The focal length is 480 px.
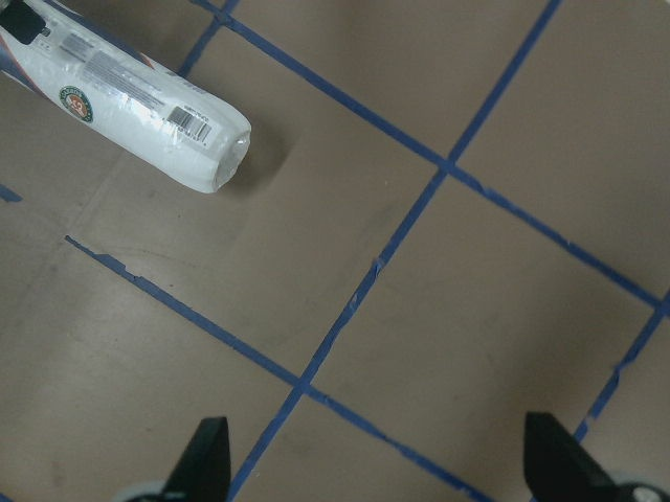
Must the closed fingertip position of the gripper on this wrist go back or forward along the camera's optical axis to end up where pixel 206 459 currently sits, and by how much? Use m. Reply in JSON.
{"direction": "back", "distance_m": 0.038}

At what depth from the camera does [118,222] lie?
17.13 inches

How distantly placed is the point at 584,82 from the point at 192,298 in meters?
0.405

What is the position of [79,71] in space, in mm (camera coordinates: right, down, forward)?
(-201, -135, 369)

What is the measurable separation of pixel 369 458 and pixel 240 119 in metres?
0.317

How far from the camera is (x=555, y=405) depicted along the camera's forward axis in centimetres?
44.1

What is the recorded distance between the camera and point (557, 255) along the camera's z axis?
0.439 meters

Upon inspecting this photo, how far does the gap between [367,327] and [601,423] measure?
0.760 feet

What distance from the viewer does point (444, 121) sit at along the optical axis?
436mm

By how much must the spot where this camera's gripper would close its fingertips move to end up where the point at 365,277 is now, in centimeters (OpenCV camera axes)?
(1.1, -3.3, 27.8)

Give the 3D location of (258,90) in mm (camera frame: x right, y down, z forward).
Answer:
(-75, -141, 434)

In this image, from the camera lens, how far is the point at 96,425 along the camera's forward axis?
43.8cm

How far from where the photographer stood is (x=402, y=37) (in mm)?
434

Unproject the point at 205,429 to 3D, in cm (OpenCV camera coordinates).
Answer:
(-3.8, 5.1, 13.6)

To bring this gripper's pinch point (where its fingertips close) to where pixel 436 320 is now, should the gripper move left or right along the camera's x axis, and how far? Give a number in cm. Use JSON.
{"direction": "right", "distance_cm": 7.5}

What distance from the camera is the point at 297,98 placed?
43.5 centimetres

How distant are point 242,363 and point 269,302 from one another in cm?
6.0

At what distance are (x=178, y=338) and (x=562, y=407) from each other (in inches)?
13.98

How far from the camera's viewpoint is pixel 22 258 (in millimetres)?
435

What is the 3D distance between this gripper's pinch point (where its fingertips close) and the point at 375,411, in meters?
0.295

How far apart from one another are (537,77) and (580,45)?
49mm

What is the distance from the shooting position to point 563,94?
436 mm
